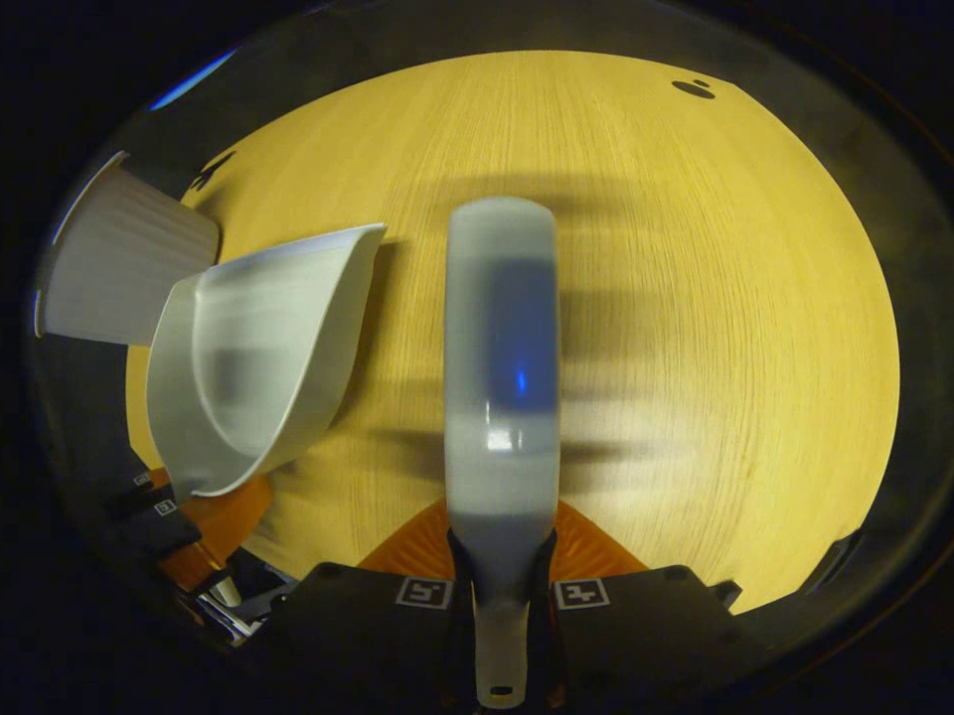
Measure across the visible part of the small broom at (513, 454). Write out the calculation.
Real size ≈ 3.6 cm
Edge pixels: (445, 456), (559, 454)
Size in the image = √((559 - 445)² + (456 - 454)²) = 114 px
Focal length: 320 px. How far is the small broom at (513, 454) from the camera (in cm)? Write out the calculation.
Depth = focal length · real size / size in the image = 320 · 3.6 / 114 = 10.1 cm
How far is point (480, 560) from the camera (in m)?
0.090
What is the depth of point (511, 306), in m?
0.092
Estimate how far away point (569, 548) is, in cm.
9.1
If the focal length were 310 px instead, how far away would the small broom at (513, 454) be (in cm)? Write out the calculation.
Depth = focal length · real size / size in the image = 310 · 3.6 / 114 = 9.8 cm
